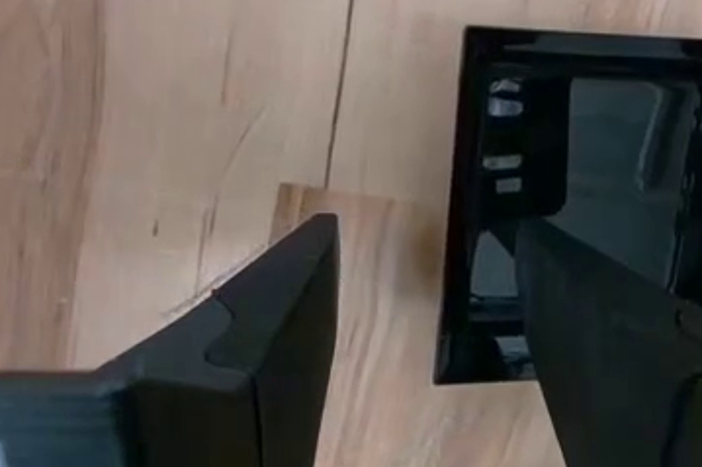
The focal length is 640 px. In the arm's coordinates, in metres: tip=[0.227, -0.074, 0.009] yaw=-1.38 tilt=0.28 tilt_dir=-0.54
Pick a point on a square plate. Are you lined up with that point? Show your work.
Square plate: at (622, 206)
Spot straight below the gripper: (439, 250)
Gap right in the picture ~ 0.032 m
Gap up in the picture ~ 0.007 m
Picture right, in the arm's axes = (cos(yaw), sin(yaw)) = (cos(-1.38), sin(-1.38)) = (0.190, -0.982)
Picture up, in the arm's axes = (-sin(yaw), cos(yaw)) = (0.982, 0.190)
Move = gap right * picture right + gap up * picture up = 0.032 * (0.190, -0.982) + 0.007 * (0.982, 0.190) = (0.013, -0.030) m
Goal = tip + move = (0.227, -0.074) + (0.013, -0.030) = (0.240, -0.104) m
Length of the move = sqrt(0.013**2 + (-0.030)**2) = 0.033 m
Lined up (within 0.02 m)? 0.033 >= 0.02, so no
